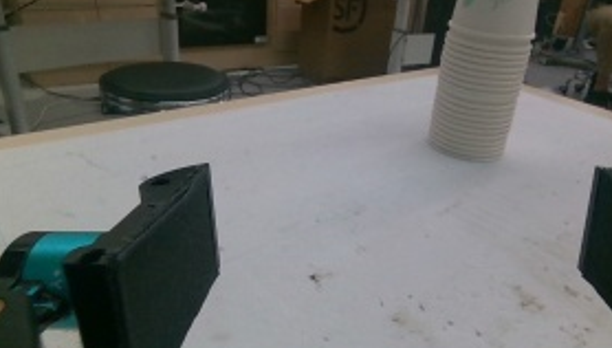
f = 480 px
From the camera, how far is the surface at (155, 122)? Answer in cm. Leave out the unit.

43.9

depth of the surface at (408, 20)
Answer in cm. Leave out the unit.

259.3

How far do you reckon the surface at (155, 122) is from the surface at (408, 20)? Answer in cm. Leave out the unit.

239.7

